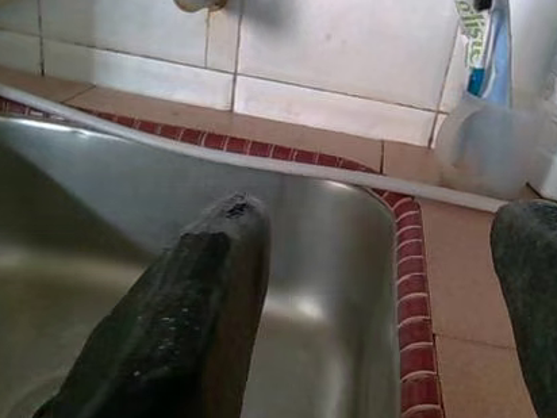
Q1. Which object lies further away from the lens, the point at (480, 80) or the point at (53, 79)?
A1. The point at (53, 79).

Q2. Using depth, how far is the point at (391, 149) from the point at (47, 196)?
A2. Around 29.7 cm.

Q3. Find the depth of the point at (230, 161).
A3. Around 42.5 cm.

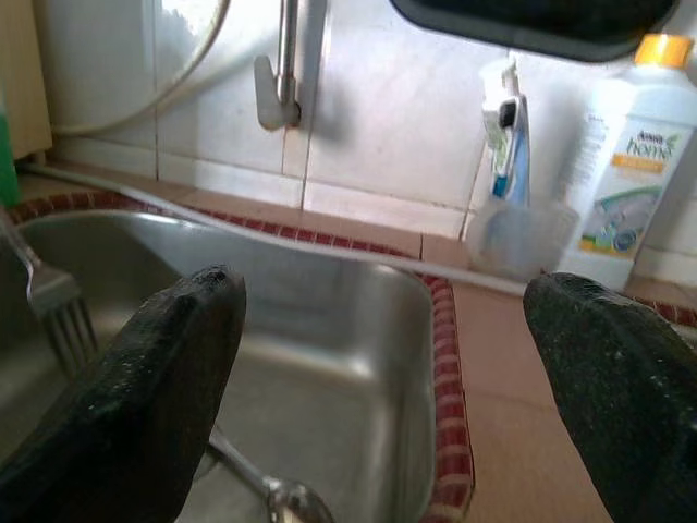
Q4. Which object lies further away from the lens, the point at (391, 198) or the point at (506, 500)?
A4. The point at (391, 198).

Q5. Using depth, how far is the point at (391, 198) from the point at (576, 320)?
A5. Around 41.9 cm.

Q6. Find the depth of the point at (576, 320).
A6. Around 8.1 cm.

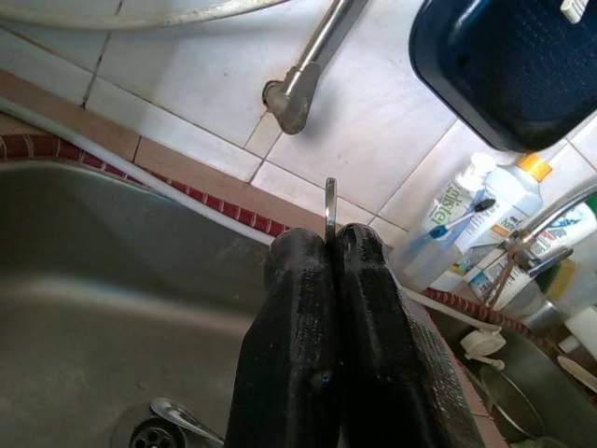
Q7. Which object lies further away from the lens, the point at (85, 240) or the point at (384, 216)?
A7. The point at (384, 216).

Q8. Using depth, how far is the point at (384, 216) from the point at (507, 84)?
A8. Around 21.9 cm.

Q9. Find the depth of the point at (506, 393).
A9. Around 67.2 cm.

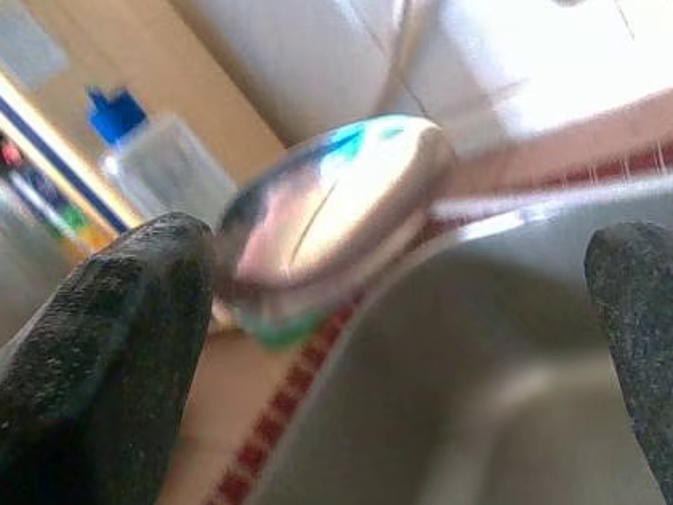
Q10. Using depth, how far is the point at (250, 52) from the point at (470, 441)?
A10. Around 34.6 cm.

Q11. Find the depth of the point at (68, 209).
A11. Around 45.9 cm.

